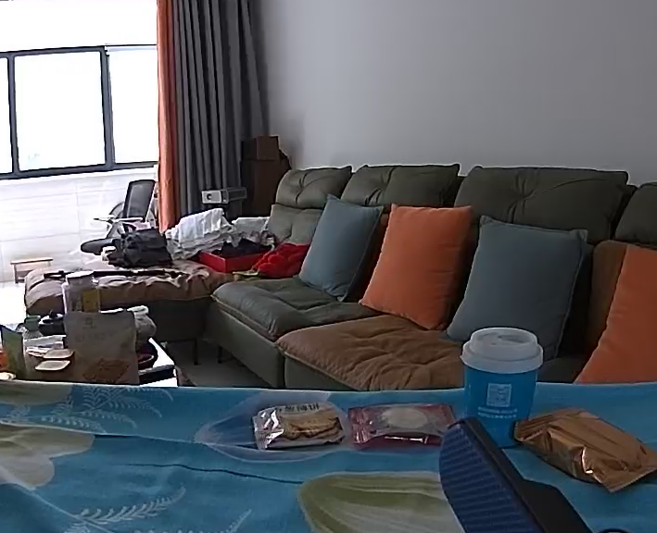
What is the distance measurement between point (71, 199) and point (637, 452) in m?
5.296

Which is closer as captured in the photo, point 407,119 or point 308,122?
point 407,119

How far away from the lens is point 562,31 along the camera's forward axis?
5.889ft

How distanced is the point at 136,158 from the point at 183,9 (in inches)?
74.55

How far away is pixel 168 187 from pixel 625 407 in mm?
3755

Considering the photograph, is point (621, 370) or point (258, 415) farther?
point (621, 370)

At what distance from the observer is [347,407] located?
461 mm

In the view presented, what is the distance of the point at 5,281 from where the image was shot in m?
4.523

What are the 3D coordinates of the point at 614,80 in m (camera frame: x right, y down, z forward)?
(0.969, -0.595, 1.641)

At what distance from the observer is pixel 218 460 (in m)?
0.378

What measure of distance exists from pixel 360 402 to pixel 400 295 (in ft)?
5.162

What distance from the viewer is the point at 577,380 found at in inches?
50.54

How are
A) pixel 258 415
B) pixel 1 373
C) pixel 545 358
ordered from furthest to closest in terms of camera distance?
pixel 545 358 > pixel 1 373 > pixel 258 415

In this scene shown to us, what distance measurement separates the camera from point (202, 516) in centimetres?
31.0

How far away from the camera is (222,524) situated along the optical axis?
11.98 inches

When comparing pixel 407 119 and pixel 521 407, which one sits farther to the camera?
pixel 407 119

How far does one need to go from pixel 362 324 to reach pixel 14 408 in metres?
1.547

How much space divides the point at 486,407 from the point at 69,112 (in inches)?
210.58

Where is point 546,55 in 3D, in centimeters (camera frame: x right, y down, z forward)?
(82.5, -75.0, 188.4)

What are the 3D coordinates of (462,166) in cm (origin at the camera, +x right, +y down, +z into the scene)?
(58.4, -42.2, 237.6)

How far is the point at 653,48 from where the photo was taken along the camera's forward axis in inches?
58.29

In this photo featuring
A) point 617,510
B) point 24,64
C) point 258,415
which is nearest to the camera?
point 617,510

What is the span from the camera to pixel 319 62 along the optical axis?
11.054ft
